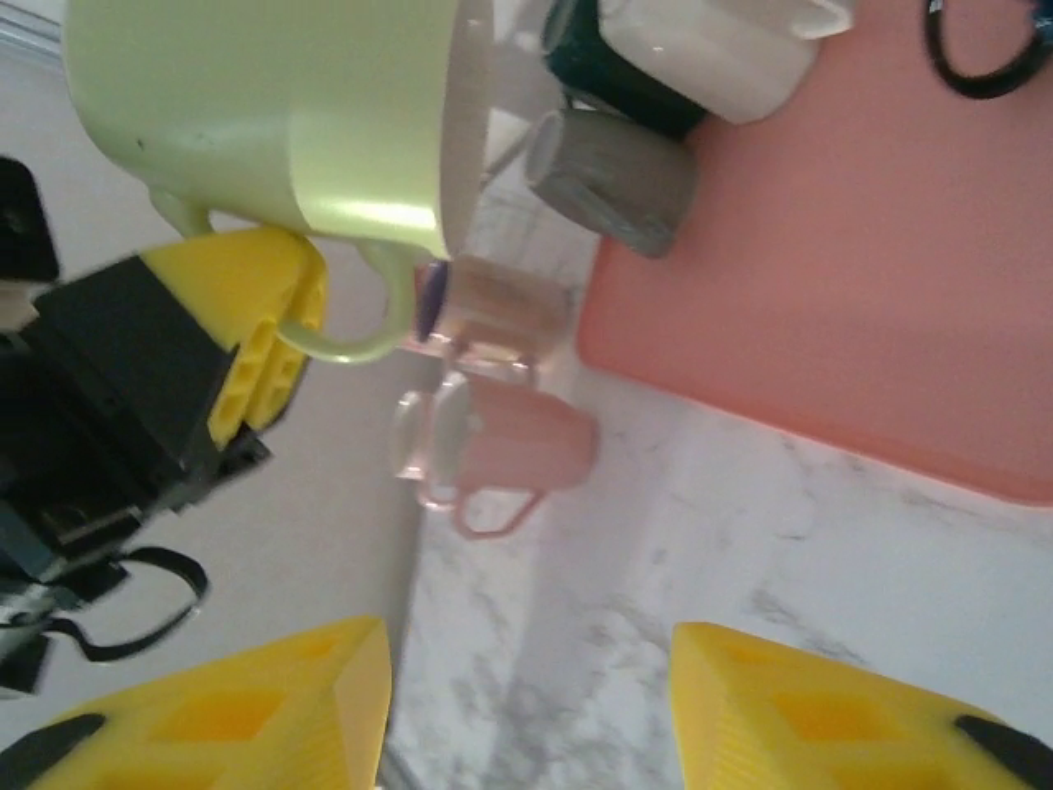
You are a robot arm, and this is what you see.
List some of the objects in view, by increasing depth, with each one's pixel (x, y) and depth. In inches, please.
- pink tray: [864, 267], 12.3 in
- white mug: [741, 61], 14.2 in
- gray mug: [606, 173], 16.7 in
- pink mug: [476, 433], 17.3 in

